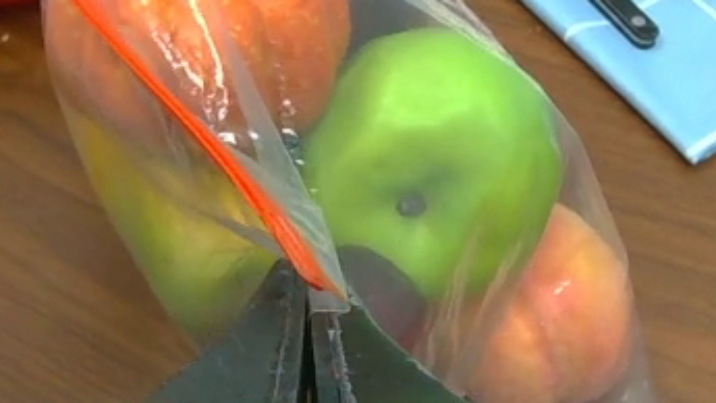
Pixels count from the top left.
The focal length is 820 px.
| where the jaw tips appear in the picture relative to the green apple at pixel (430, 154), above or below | Below. |
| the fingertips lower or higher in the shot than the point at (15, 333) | Higher. |
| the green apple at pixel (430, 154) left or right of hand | Right. |
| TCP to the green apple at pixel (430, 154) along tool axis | 3.8 cm. |
